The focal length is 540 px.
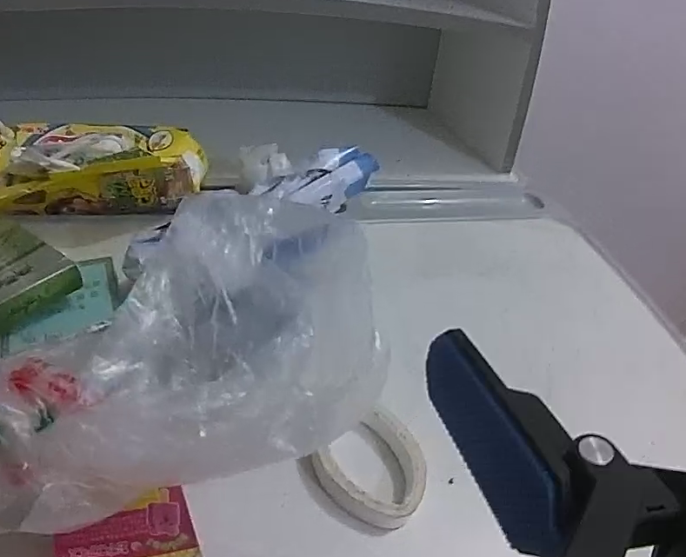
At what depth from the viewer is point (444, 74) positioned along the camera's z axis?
1.618 ft

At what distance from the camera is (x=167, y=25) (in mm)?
411

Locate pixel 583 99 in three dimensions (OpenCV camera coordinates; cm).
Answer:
(33.4, -21.8, 63.7)

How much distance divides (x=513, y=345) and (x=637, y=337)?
0.299 ft

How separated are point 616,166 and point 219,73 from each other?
606mm

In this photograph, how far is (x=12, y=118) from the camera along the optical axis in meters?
0.373

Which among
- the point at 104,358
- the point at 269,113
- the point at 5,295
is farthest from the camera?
the point at 269,113

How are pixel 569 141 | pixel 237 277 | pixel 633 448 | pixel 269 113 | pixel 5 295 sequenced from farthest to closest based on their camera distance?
pixel 569 141, pixel 269 113, pixel 633 448, pixel 5 295, pixel 237 277

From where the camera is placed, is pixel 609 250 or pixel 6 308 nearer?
pixel 6 308

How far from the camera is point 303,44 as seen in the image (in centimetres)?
46.1

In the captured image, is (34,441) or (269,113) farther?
(269,113)

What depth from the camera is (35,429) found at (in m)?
0.115

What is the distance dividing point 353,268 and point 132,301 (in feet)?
0.220

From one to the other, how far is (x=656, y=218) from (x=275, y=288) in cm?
91.7

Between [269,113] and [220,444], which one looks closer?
[220,444]

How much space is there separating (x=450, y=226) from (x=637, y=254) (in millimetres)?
724

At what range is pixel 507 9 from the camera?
0.382 m

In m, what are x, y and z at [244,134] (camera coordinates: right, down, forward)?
(-0.077, -0.115, 0.411)

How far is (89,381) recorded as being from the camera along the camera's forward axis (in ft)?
0.420

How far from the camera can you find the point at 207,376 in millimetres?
140

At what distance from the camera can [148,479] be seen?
0.394ft

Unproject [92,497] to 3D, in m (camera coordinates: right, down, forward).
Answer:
(-0.059, 0.058, 0.117)

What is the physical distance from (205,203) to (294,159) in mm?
225
